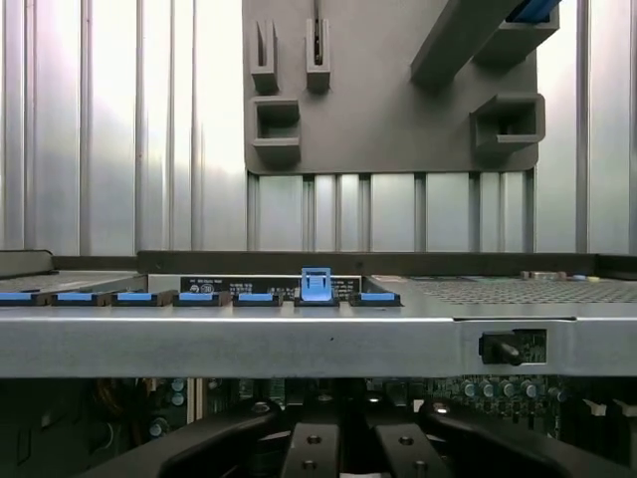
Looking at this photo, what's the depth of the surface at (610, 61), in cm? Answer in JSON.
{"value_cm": 28.8}

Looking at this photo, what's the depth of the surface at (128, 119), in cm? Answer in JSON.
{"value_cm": 28.4}

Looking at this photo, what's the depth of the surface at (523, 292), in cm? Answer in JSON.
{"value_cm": 17.6}

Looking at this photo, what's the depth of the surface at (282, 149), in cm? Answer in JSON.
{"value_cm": 25.1}

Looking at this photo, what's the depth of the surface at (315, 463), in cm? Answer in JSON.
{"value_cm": 7.6}

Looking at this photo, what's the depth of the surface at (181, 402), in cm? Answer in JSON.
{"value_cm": 25.3}

